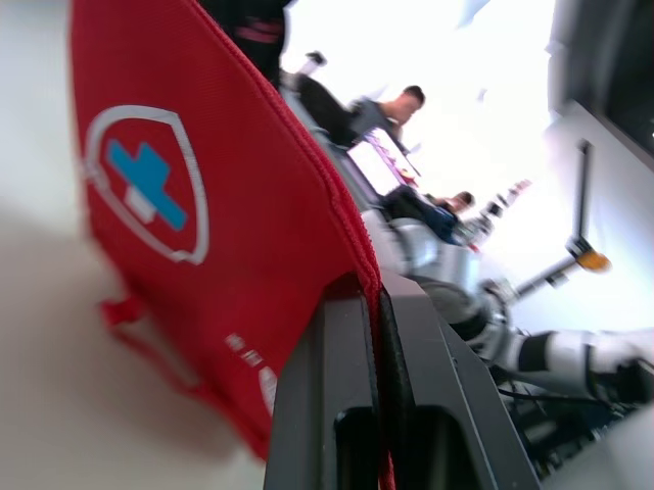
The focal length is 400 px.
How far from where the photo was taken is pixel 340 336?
0.219 ft

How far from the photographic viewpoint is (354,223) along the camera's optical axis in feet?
0.265

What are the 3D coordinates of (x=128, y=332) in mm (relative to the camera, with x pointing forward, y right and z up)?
(228, -115, -49)

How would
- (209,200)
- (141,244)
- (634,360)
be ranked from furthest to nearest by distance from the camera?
(634,360) > (141,244) > (209,200)

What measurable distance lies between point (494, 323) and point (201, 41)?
416 mm

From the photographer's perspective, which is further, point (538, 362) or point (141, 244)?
point (538, 362)

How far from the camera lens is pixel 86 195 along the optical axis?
0.201m

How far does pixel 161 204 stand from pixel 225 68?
0.267 feet

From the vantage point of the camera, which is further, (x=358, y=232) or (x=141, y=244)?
(x=141, y=244)

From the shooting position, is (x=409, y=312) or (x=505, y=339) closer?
(x=409, y=312)

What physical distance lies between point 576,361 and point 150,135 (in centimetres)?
41.4

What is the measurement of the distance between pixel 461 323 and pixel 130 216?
34.6 centimetres

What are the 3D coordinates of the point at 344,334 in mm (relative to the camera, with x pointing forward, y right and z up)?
(67, 3, -15)

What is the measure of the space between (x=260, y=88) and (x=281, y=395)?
0.209ft

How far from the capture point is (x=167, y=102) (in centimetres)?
11.8

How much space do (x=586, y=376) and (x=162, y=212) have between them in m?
0.395

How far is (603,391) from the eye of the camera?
0.354m

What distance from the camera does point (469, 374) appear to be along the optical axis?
0.209 ft

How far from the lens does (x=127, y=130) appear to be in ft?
0.477

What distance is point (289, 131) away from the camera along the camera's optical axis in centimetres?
8.4

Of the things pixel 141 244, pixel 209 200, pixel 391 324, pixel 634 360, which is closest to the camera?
pixel 391 324

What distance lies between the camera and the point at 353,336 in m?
0.067

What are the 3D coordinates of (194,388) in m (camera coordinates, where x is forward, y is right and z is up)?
(0.241, -0.081, -0.085)
